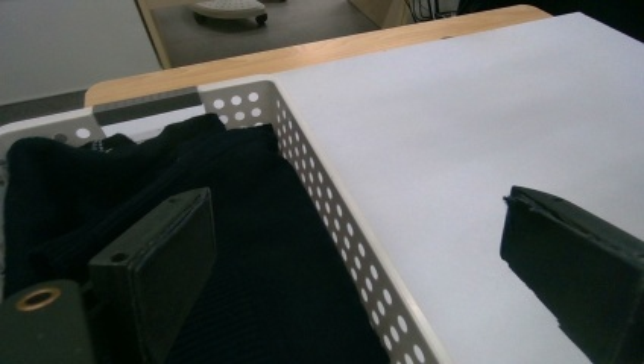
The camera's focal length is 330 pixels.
Report the depth value at the surface at (298, 14).
Options: 3.392m | 1.876m
Answer:
1.876m
If you measured straight from the surface at (564, 228) to the surface at (407, 338) with a ruler, what would you get?
Options: 0.316m | 0.112m | 0.188m
Answer:
0.112m
The surface at (17, 143) and the surface at (348, 182): which one is nearer to the camera?
Options: the surface at (348, 182) | the surface at (17, 143)
Answer:
the surface at (17, 143)
Depth of the surface at (564, 228) from the viewer?
Options: 0.073m | 0.131m
Answer:
0.073m
Is distance camera to the surface at (407, 338) smaller than 0.2m?
Options: No | Yes
Answer:
Yes
Give an estimate of the distance between the surface at (298, 14) and the surface at (17, 143).
Options: 0.430m | 1.900m | 0.706m | 1.158m
Answer:
1.900m
Determine whether the surface at (166, 216) or the surface at (354, 249) is closer to the camera.
Options: the surface at (166, 216) | the surface at (354, 249)
Answer:
the surface at (166, 216)
